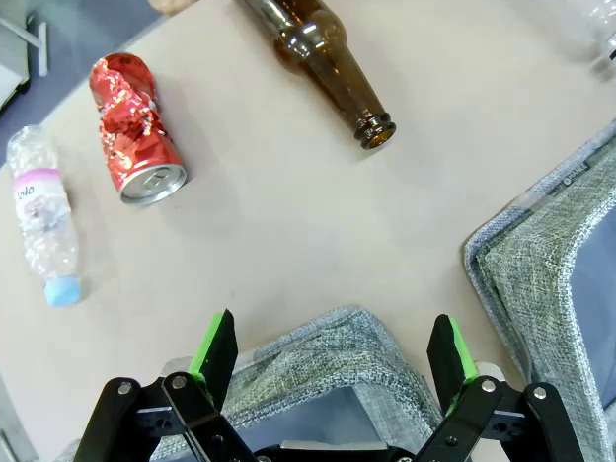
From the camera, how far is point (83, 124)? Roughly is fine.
288 mm

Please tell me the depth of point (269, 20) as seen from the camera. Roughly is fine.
237 mm

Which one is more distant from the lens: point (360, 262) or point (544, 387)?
point (360, 262)

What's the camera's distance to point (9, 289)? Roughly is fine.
288 mm

